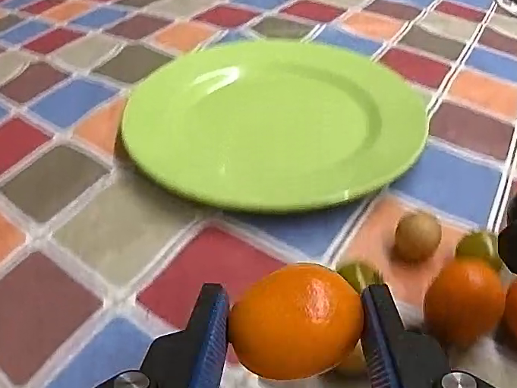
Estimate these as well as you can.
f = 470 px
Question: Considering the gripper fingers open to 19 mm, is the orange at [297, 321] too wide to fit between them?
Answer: Yes

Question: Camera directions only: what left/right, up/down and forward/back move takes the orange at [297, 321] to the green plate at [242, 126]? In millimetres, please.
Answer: 38 mm to the left / 72 mm up / 229 mm forward

